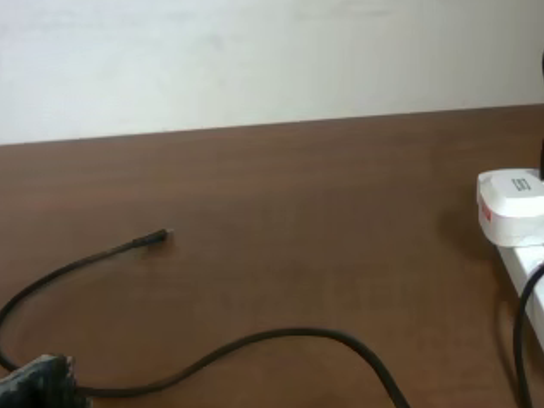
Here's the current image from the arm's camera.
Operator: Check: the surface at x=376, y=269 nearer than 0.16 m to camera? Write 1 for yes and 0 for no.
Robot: 0
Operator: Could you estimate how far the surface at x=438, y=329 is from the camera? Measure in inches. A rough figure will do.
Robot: 13 in
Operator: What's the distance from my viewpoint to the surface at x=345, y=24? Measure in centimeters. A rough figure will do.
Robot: 57 cm
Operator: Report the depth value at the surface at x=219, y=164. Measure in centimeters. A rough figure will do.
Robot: 56 cm
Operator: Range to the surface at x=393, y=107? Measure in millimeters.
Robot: 609 mm
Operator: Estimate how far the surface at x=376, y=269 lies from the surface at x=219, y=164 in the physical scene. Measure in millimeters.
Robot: 228 mm
